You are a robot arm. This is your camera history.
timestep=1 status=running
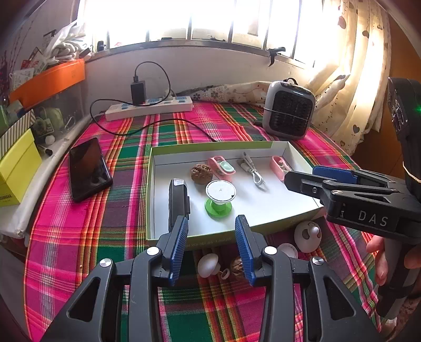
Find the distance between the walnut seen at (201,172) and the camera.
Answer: The depth is 8.4 in.
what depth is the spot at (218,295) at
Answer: It's 5.0 in away.
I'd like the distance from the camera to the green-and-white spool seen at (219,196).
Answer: Maybe 6.8 in.
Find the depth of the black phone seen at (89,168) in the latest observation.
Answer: Around 8.5 in.
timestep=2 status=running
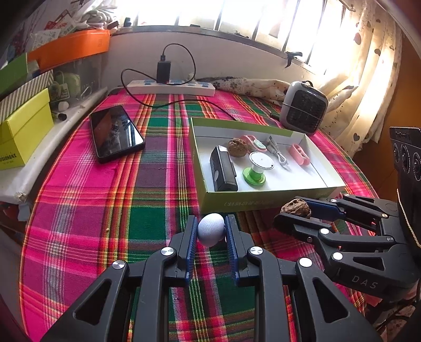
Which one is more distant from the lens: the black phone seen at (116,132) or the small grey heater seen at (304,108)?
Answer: The small grey heater, I'd say.
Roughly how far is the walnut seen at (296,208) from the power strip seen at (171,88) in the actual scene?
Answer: ~16.5 in
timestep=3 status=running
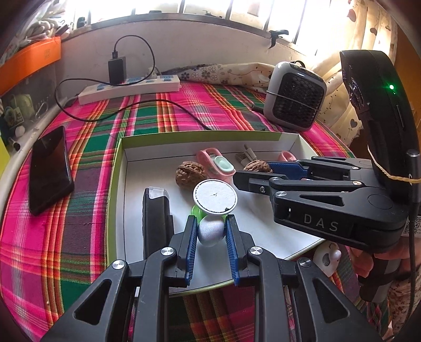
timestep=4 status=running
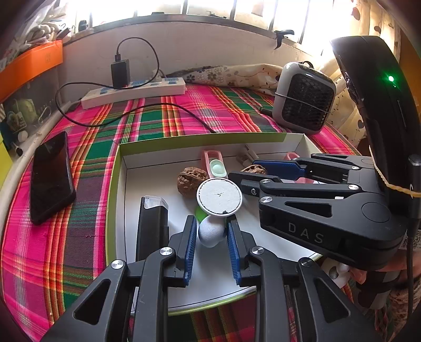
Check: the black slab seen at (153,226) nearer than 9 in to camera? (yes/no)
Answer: yes
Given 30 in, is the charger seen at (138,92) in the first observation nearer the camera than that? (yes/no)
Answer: yes
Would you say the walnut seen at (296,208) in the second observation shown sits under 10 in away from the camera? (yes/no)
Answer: yes
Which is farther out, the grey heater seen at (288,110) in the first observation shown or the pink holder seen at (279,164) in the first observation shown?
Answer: My answer is the grey heater.
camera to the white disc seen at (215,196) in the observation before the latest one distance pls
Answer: Roughly 4.7 in from the viewpoint.
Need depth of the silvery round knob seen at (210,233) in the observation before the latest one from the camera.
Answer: Approximately 4.1 in.
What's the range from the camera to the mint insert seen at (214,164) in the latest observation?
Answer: 6.0 in.
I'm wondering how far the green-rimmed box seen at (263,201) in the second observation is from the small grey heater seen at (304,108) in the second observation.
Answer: Roughly 12.3 in in a straight line.
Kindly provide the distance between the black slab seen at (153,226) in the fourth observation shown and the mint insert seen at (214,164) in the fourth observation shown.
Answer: Somewhere around 3.2 in.
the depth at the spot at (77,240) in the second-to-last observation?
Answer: The depth is 4.0 in.
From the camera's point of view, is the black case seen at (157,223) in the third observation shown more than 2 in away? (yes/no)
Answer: yes
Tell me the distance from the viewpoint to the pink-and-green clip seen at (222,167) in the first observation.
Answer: Maybe 8.7 in.
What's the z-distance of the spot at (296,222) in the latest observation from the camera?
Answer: The spot at (296,222) in the latest observation sits about 2.6 in away.
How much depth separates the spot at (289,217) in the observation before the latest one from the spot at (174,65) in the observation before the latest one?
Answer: The gap is 11.9 in.
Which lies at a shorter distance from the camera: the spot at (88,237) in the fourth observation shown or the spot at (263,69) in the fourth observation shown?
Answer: That would be the spot at (88,237) in the fourth observation shown.
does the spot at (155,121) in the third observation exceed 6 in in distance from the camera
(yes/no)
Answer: yes
